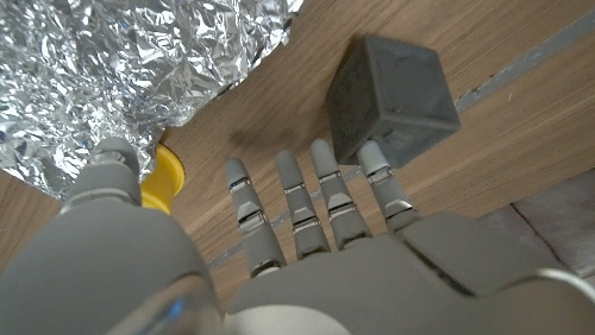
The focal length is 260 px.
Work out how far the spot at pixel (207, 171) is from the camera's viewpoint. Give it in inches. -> 9.5
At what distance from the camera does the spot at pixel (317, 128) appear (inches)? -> 9.2
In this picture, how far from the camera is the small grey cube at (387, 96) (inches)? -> 6.0
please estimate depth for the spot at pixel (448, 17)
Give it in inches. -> 7.4
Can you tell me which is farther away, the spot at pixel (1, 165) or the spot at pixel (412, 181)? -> spot at pixel (412, 181)
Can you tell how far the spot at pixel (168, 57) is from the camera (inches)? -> 5.8
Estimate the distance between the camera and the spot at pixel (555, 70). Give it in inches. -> 9.5
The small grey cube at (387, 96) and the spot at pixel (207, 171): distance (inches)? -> 6.5
